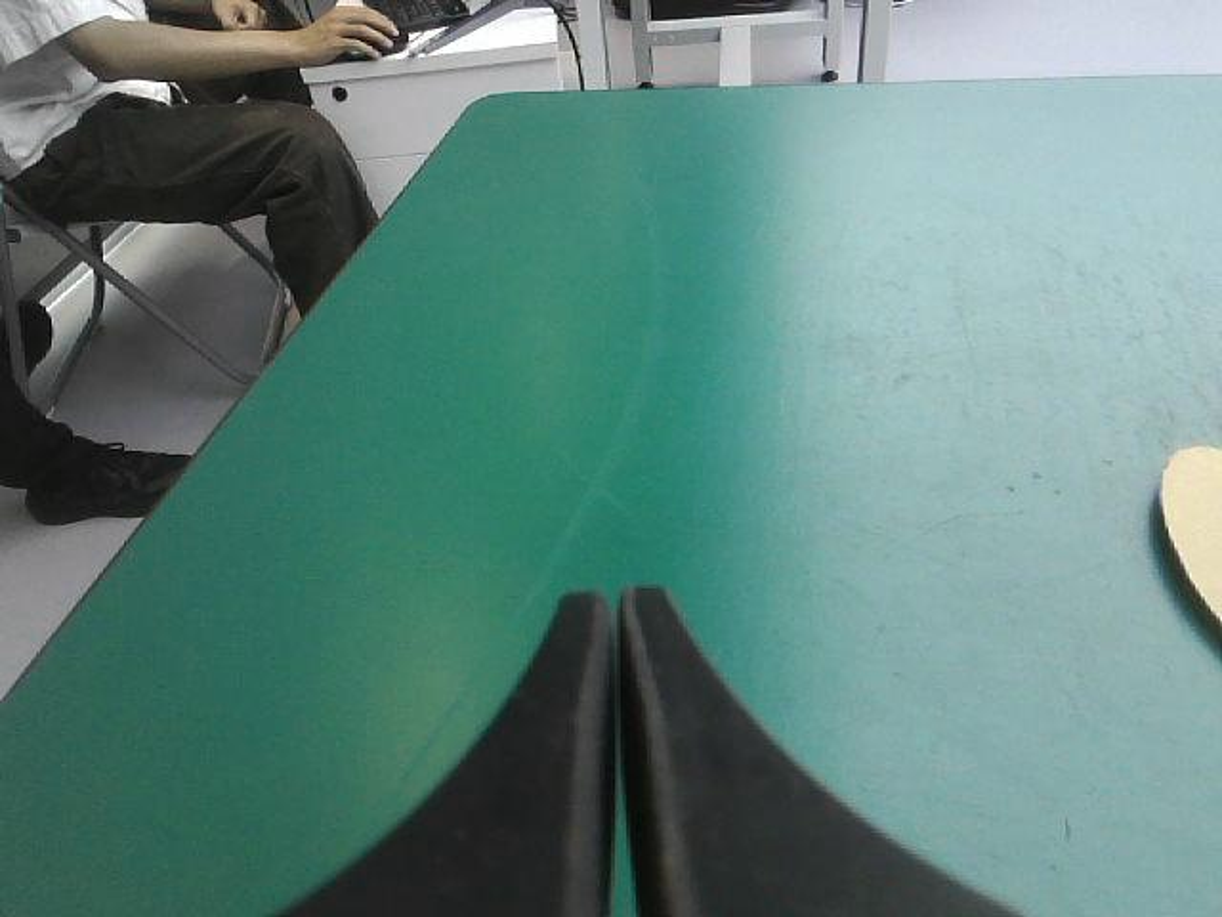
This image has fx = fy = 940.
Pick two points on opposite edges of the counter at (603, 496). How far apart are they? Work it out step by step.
Physical size ~ 39.6 cm
Edge pixels: (170, 496), (1150, 496)
Size in the image = 1150 - 170 = 980 px
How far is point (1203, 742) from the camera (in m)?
0.283
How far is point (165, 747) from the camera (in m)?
0.311
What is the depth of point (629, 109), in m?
0.709
